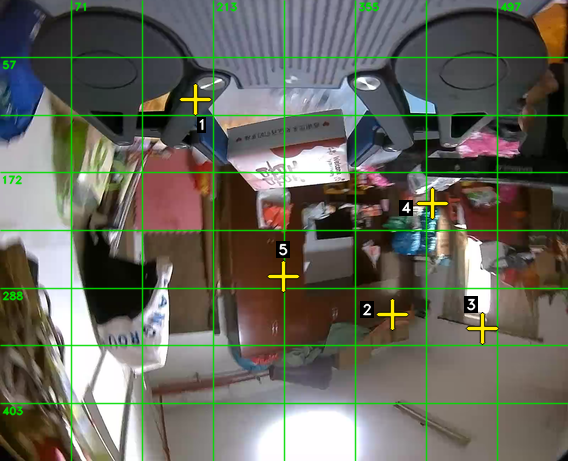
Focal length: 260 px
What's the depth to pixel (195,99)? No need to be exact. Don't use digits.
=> six centimetres
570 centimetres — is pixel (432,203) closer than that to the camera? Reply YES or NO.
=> YES
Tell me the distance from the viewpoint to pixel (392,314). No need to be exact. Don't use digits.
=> three hundred forty-seven centimetres
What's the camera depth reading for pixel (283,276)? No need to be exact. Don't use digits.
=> two hundred seventy-three centimetres
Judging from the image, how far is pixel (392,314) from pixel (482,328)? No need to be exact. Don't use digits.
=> one hundred fifty centimetres
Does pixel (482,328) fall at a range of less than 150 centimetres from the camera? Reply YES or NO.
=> NO
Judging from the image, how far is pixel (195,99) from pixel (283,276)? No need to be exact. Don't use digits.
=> two hundred seventy-three centimetres
